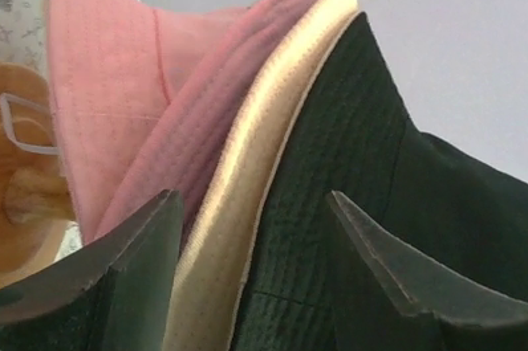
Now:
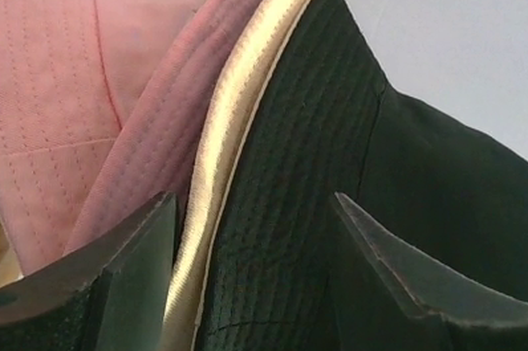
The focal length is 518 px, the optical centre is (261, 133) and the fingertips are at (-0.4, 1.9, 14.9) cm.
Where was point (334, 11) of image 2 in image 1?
[365, 44]
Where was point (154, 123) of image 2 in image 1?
[198, 104]
